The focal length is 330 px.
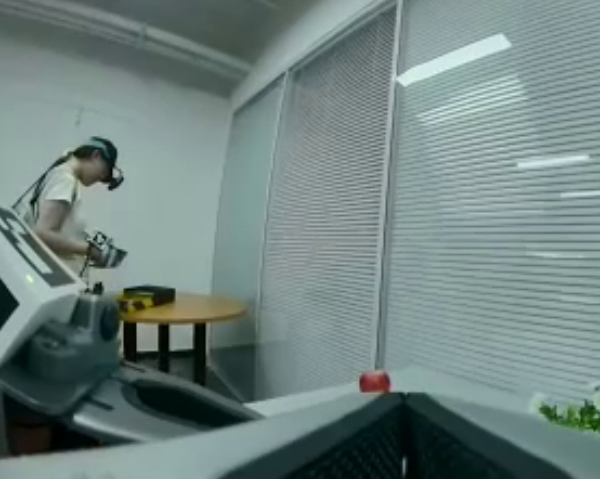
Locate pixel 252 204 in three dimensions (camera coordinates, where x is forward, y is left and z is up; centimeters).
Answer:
(248.6, 35.5, 25.3)

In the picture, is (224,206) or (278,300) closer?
(278,300)

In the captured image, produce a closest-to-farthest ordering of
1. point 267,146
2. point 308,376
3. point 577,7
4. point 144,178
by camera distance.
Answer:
point 577,7, point 308,376, point 267,146, point 144,178

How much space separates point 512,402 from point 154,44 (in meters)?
3.46

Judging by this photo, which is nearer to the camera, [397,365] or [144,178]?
[397,365]

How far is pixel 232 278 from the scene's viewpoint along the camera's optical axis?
2.67m

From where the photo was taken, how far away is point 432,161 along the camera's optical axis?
3.627 ft

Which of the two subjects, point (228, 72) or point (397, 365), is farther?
point (228, 72)

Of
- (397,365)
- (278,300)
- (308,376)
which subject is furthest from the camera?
(278,300)

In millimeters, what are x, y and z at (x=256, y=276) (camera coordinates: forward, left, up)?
(2273, 295, -247)

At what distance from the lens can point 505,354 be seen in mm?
790

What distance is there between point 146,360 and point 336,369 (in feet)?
7.73

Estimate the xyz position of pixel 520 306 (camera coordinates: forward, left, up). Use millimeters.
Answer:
(767, -610, -201)

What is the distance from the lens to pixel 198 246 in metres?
3.15

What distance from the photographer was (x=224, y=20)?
3.12 m

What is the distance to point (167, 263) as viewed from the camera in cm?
303.9

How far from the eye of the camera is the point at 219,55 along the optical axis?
9.428ft

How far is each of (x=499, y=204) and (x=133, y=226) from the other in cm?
295.1

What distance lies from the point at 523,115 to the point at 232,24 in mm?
3312

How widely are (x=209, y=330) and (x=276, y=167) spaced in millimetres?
1740

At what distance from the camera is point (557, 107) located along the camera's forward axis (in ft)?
2.30

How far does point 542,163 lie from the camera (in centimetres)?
74.1

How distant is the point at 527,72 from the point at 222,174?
9.461ft
